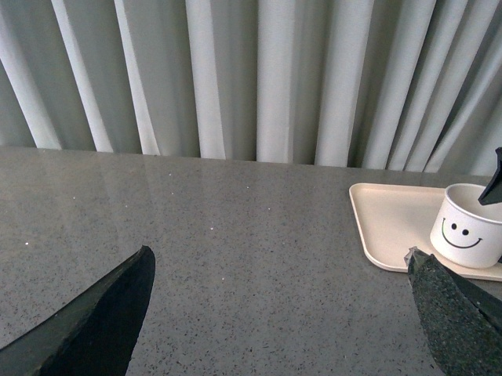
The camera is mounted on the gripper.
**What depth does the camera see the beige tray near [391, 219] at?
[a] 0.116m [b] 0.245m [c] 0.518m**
c

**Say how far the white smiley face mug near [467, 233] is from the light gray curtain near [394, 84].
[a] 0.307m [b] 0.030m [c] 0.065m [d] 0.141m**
a

